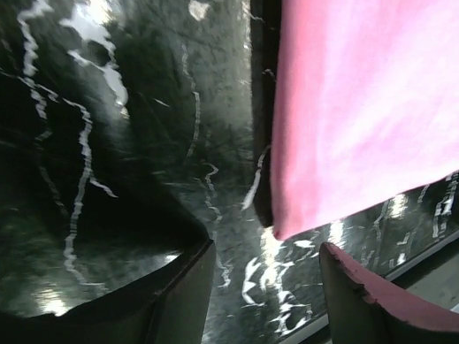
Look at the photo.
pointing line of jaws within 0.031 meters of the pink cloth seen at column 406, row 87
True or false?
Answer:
False
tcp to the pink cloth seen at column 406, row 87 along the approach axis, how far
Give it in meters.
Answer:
Still 0.053 meters.
